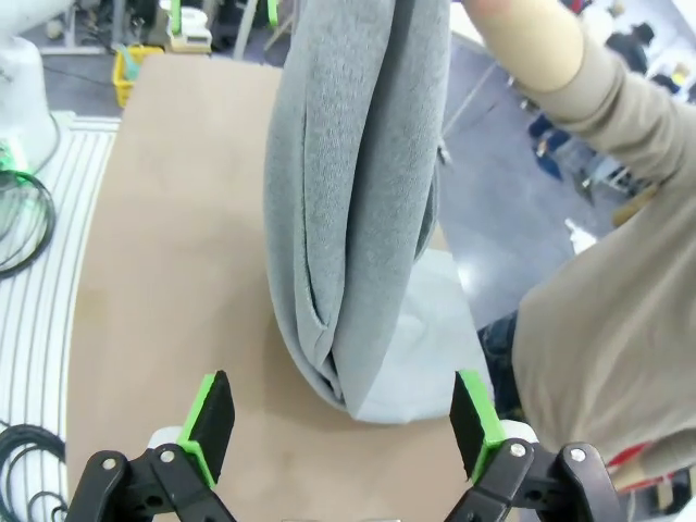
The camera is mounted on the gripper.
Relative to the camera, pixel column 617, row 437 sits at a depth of 0.450 meters.
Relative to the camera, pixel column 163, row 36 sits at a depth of 1.744 meters.
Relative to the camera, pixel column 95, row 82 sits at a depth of 1.643 meters.
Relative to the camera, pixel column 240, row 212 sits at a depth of 0.573 meters.
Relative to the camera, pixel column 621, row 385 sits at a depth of 0.435 meters.
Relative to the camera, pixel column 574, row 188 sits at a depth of 3.035 meters.
